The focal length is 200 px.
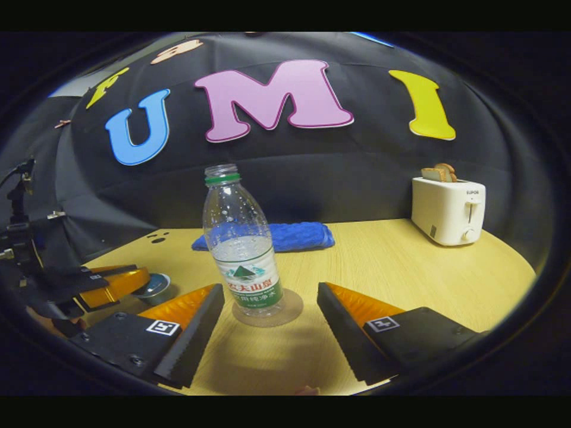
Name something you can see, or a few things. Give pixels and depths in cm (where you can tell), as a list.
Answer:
- teacup (156, 288)
- bottle (242, 249): 18.1 cm
- white toaster (448, 211)

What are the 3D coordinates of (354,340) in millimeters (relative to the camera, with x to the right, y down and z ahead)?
(37, 70, 74)

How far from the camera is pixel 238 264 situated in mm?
183

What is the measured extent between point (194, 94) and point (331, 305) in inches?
27.83

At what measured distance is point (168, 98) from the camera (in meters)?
0.479

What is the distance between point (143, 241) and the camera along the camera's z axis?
0.583m

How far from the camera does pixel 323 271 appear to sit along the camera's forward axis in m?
0.341

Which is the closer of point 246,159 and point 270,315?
point 270,315

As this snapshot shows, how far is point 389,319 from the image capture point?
76 millimetres

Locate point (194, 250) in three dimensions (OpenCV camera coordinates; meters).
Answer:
(-0.241, 0.107, 0.476)

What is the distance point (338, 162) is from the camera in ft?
1.746

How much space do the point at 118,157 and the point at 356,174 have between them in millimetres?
815

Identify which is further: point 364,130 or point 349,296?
point 364,130

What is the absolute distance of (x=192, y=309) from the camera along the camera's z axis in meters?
0.095

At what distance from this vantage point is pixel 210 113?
50.0 cm

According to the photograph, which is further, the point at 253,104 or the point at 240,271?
the point at 253,104

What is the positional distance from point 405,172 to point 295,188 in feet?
1.176

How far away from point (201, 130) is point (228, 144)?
114 mm
